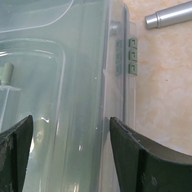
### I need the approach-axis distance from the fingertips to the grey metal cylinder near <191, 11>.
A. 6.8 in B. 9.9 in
B. 9.9 in

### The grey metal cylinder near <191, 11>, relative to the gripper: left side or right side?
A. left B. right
B. right

